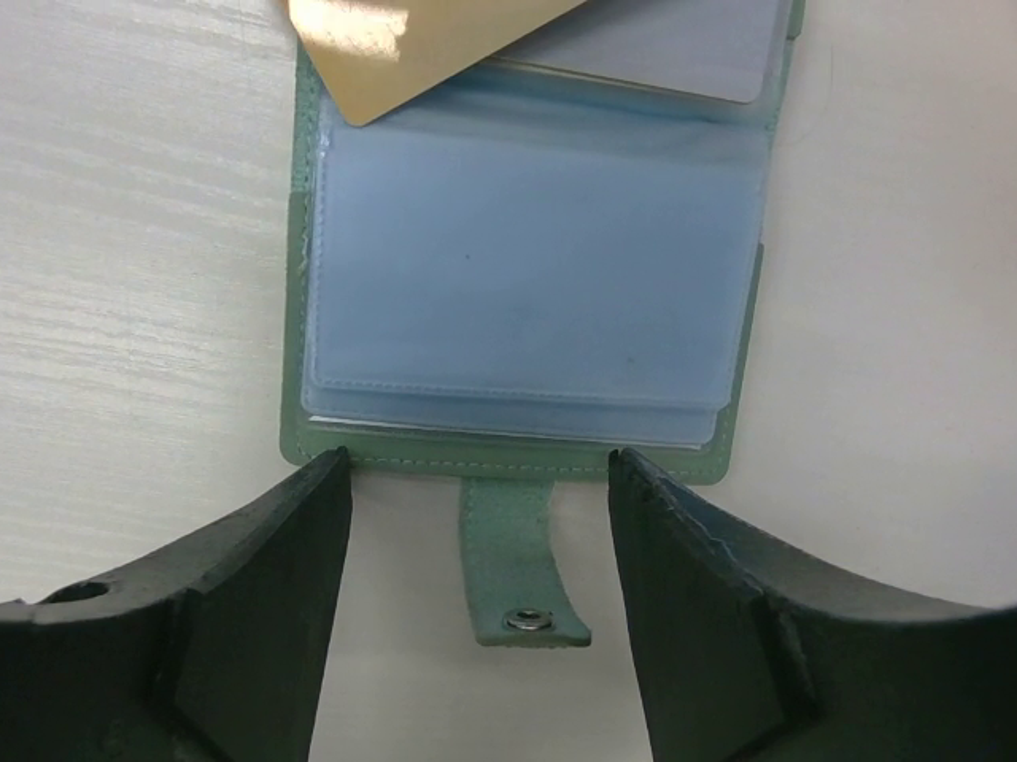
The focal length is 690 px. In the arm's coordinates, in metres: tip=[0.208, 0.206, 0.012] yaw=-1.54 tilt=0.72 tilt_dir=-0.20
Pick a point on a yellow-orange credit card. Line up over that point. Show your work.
Yellow-orange credit card: at (386, 46)
Spot straight below the gripper: (474, 456)
Offset right in the image: about -0.017 m
Offset up in the image: about 0.083 m
Image right, in the arm's axes = (cos(yaw), sin(yaw)) = (cos(-1.54), sin(-1.54)) = (0.031, -1.000)
Image up, in the arm's axes = (-sin(yaw), cos(yaw)) = (1.000, 0.031)
Move = offset right * image right + offset up * image up = -0.017 * (0.031, -1.000) + 0.083 * (1.000, 0.031) = (0.082, 0.020) m
New position = tip + move = (0.208, 0.206) + (0.082, 0.020) = (0.290, 0.226) m
Distance to move = sqrt(0.082^2 + 0.020^2) = 0.084 m
Already lined up (within 0.02 m)? 0.084 >= 0.02, so no
